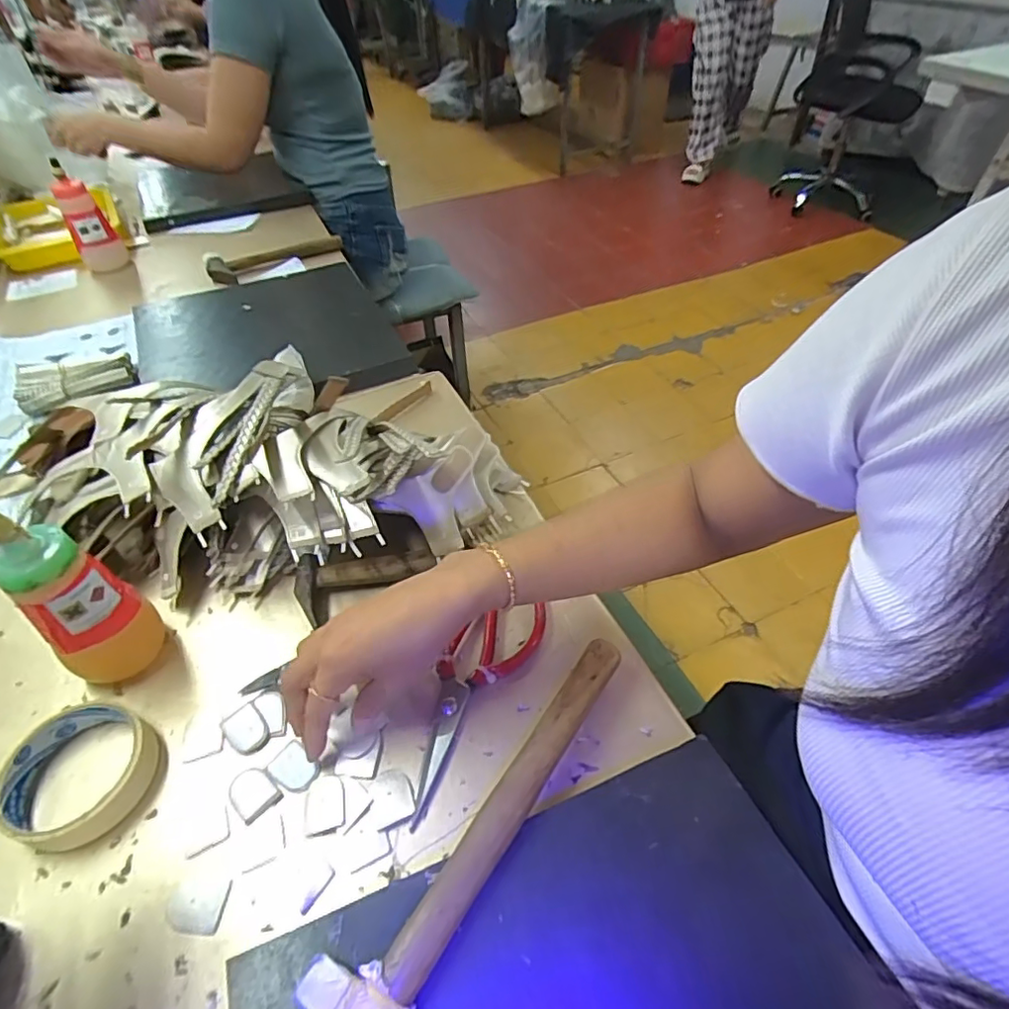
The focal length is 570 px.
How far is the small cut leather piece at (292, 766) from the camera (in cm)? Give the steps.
Endpoints: (277, 752), (310, 786)
Physical size ≈ 3.1 cm
Size in the image = sqrt((310 - 277)^2 + (786 - 752)^2) = 47 px
Distance = focal length * physical size / size in the image = 570 * 3.1 / 47 = 37.6 cm
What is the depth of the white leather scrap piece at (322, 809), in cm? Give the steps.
Endpoints: (324, 775), (324, 835)
Physical size ≈ 3.9 cm
Size in the image = 835 - 775 = 60 px
Distance = focal length * physical size / size in the image = 570 * 3.9 / 60 = 37.0 cm
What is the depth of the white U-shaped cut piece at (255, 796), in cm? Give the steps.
Endpoints: (233, 809), (270, 778)
Physical size ≈ 3.1 cm
Size in the image = sqrt((270 - 233)^2 + (809 - 778)^2) = 48 px
Distance = focal length * physical size / size in the image = 570 * 3.1 / 48 = 36.8 cm
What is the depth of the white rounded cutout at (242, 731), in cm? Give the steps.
Endpoints: (232, 712), (260, 750)
Physical size ≈ 3.3 cm
Size in the image = sqrt((260 - 232)^2 + (750 - 712)^2) = 47 px
Distance = focal length * physical size / size in the image = 570 * 3.3 / 47 = 40.0 cm
